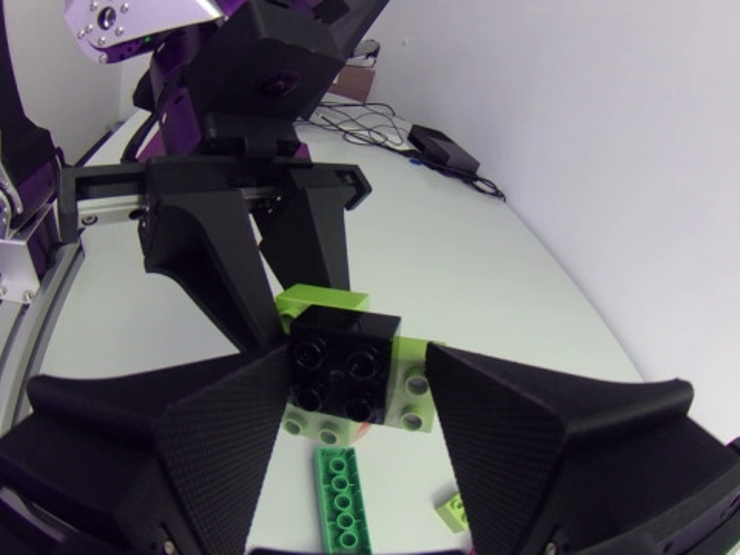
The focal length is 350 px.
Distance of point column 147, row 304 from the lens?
0.318 m.
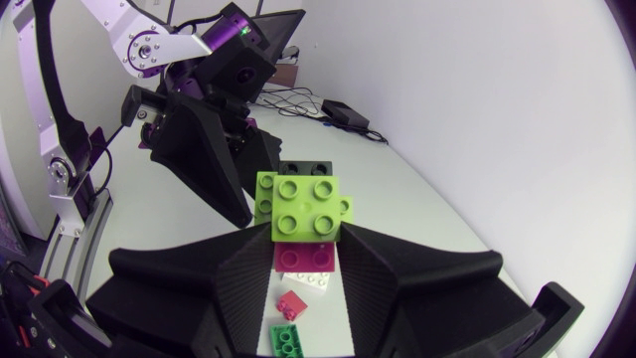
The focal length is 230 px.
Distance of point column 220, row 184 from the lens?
0.132 m.
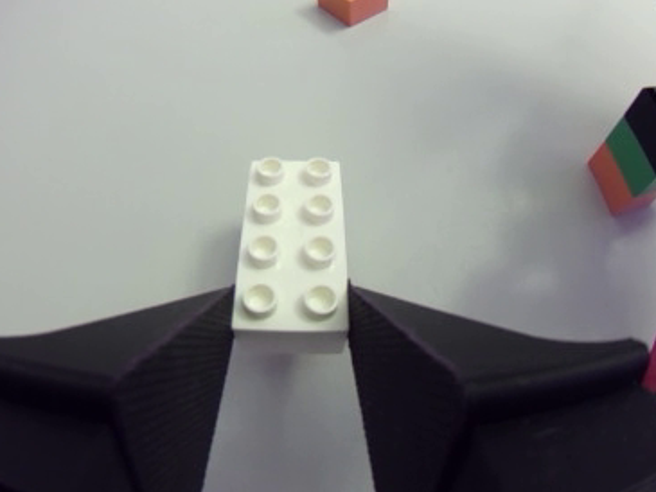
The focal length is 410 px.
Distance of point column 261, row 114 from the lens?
0.188 m.
